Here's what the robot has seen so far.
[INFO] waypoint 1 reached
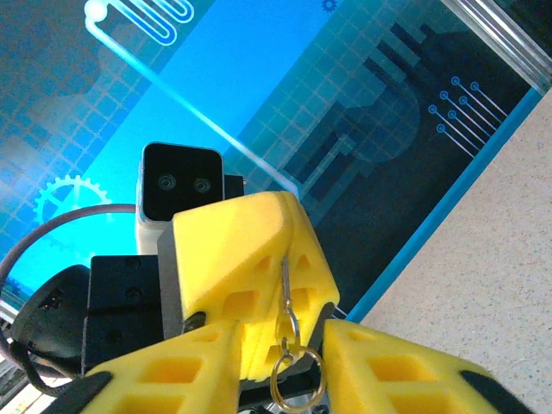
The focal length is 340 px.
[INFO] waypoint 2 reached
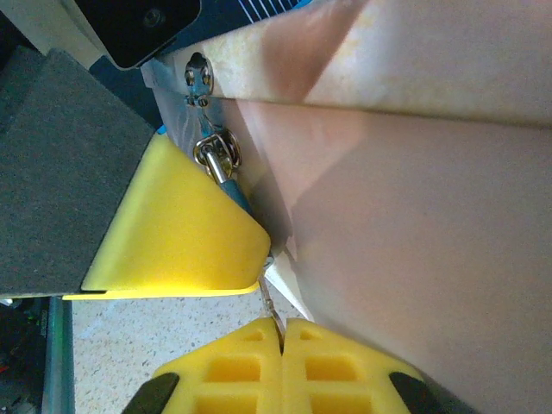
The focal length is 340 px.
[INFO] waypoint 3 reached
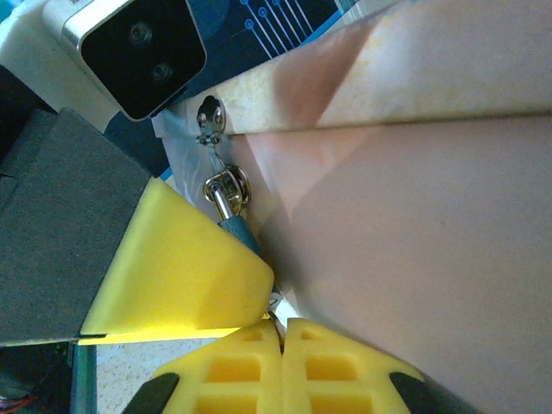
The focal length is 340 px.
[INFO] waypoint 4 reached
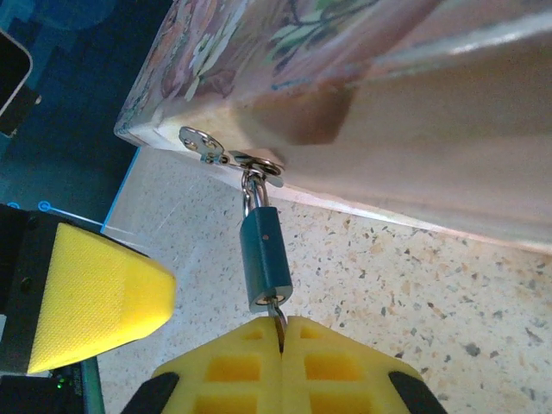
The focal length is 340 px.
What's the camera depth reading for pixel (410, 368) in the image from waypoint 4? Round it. 6 cm.
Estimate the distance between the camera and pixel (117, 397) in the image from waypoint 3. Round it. 30 cm.
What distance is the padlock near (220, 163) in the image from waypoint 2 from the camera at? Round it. 10 cm.
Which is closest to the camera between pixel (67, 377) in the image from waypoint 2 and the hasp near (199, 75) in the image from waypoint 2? The hasp near (199, 75) in the image from waypoint 2.
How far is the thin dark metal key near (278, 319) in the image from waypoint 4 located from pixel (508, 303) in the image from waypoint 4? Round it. 6 cm.
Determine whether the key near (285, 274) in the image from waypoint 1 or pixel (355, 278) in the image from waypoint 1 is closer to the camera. The key near (285, 274) in the image from waypoint 1.
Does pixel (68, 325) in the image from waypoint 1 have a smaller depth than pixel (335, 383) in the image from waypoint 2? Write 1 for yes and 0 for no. 0
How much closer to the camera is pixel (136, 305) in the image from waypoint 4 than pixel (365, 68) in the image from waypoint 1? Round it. 56 cm.
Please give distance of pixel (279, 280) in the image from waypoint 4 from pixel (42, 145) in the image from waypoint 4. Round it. 63 cm.
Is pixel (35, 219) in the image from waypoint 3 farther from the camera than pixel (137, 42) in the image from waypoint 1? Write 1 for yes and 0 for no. 0
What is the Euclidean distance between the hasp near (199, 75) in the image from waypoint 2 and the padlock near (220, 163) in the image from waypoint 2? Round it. 3 cm.
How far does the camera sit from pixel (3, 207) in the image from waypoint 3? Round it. 7 cm.
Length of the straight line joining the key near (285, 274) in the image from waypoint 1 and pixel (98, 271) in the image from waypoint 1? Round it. 9 cm.
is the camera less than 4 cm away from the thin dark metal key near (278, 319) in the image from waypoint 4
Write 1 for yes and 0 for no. 0
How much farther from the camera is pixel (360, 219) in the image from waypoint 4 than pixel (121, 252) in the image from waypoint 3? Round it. 8 cm.
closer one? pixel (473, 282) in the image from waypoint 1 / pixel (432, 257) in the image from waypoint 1 Pixel (473, 282) in the image from waypoint 1.
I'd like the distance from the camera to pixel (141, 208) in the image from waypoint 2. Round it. 7 cm.
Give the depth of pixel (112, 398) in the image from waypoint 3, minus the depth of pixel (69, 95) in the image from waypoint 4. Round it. -26 cm.
